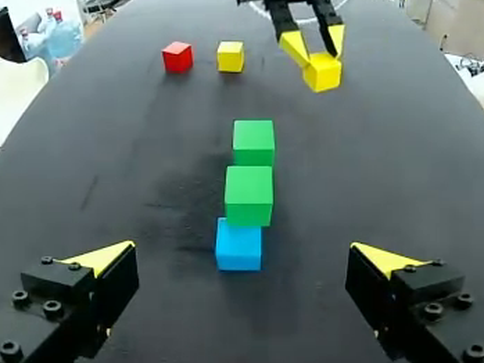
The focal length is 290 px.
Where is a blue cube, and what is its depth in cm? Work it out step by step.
Pixel: (237, 244)
Opposite edges: (217, 244), (261, 244)
Apparent size = 261 − 217 = 44 px
Real size ≈ 3.0 cm
Distance from the camera = focal length × real size / apparent size = 290 × 3.0 / 44 = 19.8 cm
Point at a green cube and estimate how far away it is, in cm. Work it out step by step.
Pixel: (247, 183)
Opposite edges: (248, 166), (248, 226)
Apparent size = 226 − 166 = 60 px
Real size ≈ 4.1 cm
Distance from the camera = focal length × real size / apparent size = 290 × 4.1 / 60 = 19.8 cm
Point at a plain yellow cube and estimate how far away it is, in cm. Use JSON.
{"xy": [325, 68], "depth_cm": 28.3}
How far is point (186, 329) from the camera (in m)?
0.172
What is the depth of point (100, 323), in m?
0.069
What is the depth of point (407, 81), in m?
0.373
